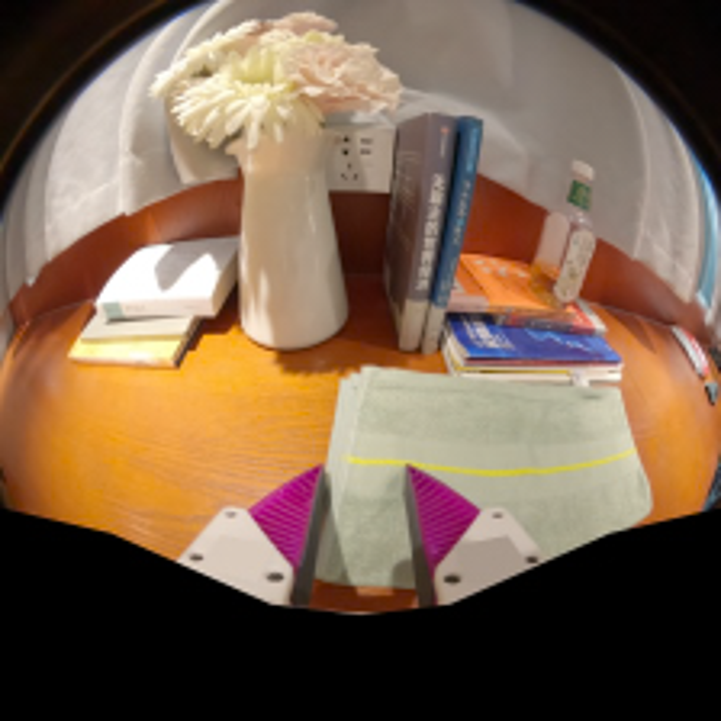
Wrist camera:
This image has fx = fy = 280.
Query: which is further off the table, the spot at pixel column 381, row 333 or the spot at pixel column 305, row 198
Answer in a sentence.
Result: Of the spot at pixel column 381, row 333 and the spot at pixel column 305, row 198, the spot at pixel column 305, row 198 is higher.
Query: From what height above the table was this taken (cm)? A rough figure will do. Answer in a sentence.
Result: The lens's height over the table is 20 centimeters.
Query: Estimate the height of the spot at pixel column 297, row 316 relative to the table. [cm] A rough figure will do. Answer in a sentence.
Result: Relative to the table, the height of the spot at pixel column 297, row 316 is 4 centimeters.
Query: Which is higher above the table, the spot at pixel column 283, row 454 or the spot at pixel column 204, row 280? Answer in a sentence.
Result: The one that's higher is the spot at pixel column 204, row 280.
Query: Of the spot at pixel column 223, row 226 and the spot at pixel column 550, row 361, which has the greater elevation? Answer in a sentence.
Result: The one that's higher is the spot at pixel column 223, row 226.
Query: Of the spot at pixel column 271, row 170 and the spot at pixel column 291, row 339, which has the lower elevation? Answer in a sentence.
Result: Of the spot at pixel column 271, row 170 and the spot at pixel column 291, row 339, the spot at pixel column 291, row 339 is lower.
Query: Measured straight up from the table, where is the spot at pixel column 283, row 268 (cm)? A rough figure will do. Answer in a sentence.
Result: Measured up from the table, the spot at pixel column 283, row 268 is at 9 centimeters.
